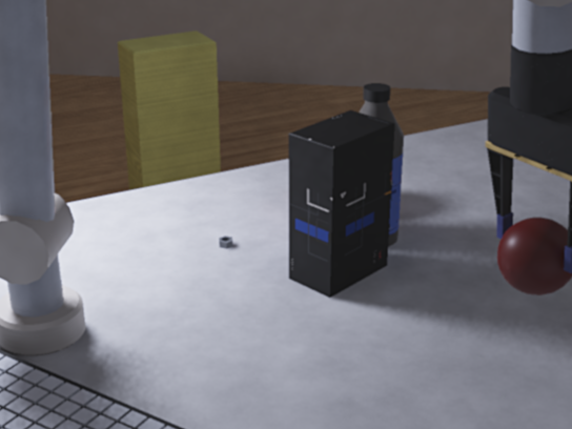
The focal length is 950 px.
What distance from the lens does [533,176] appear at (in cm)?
129.5

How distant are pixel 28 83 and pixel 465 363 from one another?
1.545 feet

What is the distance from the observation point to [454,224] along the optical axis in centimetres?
116.2

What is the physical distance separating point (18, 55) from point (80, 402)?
0.981 ft

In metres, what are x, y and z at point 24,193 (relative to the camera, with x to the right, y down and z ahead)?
(-0.234, -0.018, 0.849)

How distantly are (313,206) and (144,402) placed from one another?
0.269m

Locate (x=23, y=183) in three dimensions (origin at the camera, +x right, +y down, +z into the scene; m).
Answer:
(-0.233, -0.028, 0.844)

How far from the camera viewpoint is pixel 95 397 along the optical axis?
0.823 metres

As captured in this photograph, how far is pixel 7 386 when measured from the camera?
0.836 m

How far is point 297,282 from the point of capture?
1.032 meters

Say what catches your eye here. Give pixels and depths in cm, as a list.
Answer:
- box [339,201]: 96.3 cm
- ball [534,256]: 80.3 cm
- keyboard [25,422]: 78.9 cm

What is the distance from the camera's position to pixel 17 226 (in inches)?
33.46

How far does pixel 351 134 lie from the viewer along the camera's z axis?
3.163 ft

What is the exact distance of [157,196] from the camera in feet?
4.059
